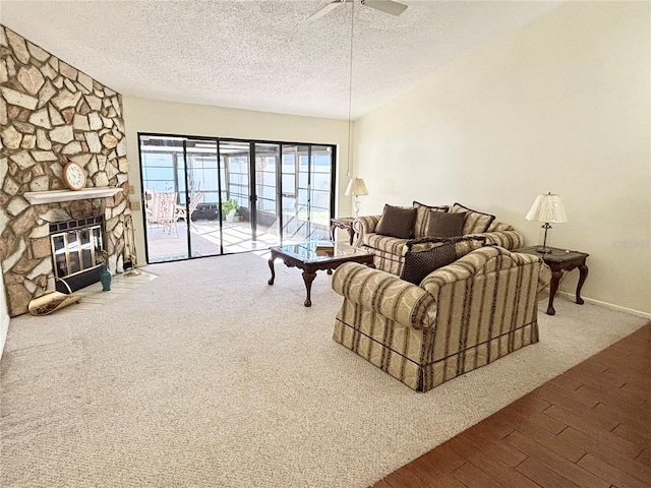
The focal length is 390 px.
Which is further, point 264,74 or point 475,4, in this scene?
point 264,74

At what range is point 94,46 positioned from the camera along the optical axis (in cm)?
380

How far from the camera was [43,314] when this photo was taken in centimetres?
374

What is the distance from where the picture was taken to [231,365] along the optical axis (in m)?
2.88

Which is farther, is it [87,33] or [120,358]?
[87,33]

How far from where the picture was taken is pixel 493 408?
241cm

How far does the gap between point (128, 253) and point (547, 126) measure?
5644 millimetres

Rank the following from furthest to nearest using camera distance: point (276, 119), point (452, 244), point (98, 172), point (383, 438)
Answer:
point (276, 119)
point (98, 172)
point (452, 244)
point (383, 438)

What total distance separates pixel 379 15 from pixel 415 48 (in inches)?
40.4

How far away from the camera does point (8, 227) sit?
355 centimetres

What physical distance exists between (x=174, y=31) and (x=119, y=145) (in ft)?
6.92

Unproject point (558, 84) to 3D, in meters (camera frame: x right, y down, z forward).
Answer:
(2.62, -1.79, 4.36)

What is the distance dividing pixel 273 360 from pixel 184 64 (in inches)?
137

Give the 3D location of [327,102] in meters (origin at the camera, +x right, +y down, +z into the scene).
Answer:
(0.02, -2.28, 6.25)

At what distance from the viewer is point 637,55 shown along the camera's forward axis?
3754mm

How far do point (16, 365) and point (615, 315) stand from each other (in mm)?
5345

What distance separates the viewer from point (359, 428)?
220 cm

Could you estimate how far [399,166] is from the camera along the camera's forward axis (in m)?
6.55

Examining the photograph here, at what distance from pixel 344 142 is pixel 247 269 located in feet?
11.0

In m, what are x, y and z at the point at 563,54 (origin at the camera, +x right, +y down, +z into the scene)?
(2.62, -2.09, 4.28)

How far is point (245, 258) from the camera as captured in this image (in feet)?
20.4

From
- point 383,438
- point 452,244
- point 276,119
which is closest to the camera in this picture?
point 383,438

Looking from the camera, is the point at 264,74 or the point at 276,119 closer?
the point at 264,74
